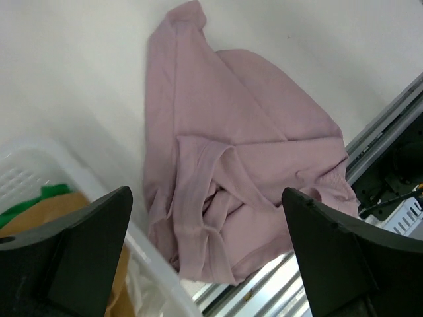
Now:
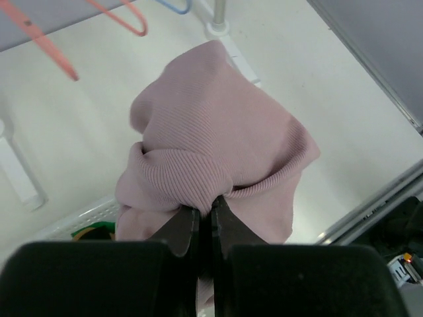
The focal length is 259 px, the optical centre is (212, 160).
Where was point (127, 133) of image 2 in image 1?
[5, 72]
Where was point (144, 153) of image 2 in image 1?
moved
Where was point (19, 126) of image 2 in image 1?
out of view
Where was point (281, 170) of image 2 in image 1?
moved
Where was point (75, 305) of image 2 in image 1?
on the gripper
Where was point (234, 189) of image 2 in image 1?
moved
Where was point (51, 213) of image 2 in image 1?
out of view
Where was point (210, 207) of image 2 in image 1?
on the gripper
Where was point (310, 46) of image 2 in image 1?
out of view
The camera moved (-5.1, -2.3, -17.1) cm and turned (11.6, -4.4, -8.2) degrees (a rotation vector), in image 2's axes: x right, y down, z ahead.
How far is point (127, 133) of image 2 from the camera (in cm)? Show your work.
Same point in image 1: (5, 72)
Lens distortion: small
Without the rotation = (5, 72) rotated by (-11.6, 4.4, 8.2) degrees = (55, 106)
Parallax in x = 55 - 127 = -72 px
Pixels from centre = 55 - 212 = -157 px
Depth = (focal length * move right - pixels from centre * move ahead) / parallax = (259 * (-5.1) - (-157) * (-17.1)) / (-72) = (-1320.9 - 2684.7) / (-72) = -4005.6 / (-72) = 55.6 cm
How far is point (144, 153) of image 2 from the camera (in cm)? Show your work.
Same point in image 1: it moved, so can't triangulate
Depth: about 13.9 cm
